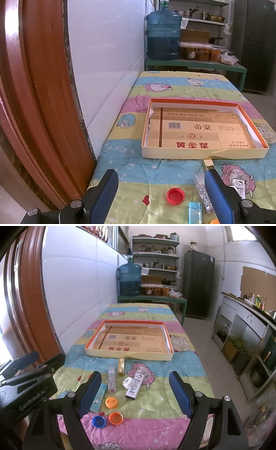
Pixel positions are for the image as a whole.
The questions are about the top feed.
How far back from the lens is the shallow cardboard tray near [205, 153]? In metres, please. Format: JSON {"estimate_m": 0.298}
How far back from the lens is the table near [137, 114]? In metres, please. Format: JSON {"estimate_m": 0.488}
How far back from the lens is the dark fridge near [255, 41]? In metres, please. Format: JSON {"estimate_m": 1.576}
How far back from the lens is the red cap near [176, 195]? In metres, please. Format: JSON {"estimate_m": 0.242}
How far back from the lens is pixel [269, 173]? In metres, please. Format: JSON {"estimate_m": 0.246}
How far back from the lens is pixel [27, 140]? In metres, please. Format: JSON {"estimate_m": 0.205}
